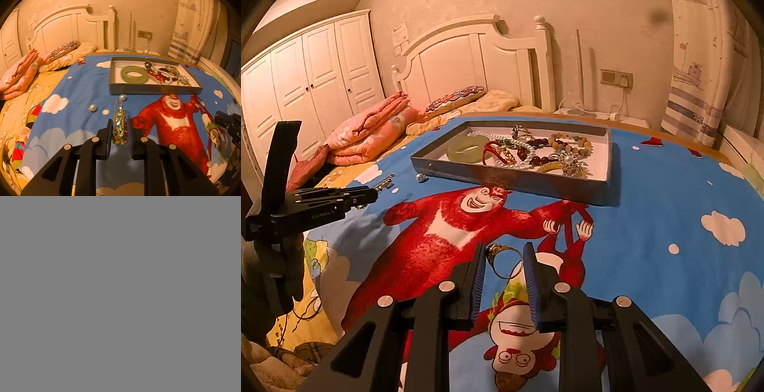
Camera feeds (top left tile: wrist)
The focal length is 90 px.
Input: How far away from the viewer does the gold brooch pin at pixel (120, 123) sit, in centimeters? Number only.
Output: 12.3
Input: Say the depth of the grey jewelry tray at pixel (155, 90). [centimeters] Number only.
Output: 20.7
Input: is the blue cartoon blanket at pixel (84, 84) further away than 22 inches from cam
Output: No
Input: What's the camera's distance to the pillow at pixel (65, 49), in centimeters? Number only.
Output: 66.7
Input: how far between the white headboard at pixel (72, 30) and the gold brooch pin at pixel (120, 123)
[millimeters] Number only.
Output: 1249
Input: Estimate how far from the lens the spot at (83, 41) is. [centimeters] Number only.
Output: 91.4
